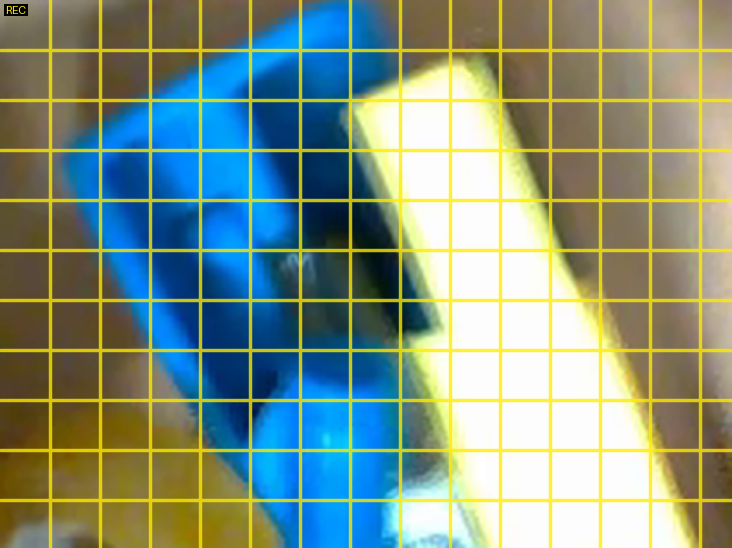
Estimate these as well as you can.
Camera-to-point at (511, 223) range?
16 cm.

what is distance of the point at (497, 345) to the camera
16 cm.

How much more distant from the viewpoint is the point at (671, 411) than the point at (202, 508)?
3 cm.

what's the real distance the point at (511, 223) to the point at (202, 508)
7 cm.

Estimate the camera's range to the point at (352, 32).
17 cm.

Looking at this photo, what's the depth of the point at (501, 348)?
16 cm.

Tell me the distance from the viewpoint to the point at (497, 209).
16 cm.

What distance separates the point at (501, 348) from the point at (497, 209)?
2 cm.

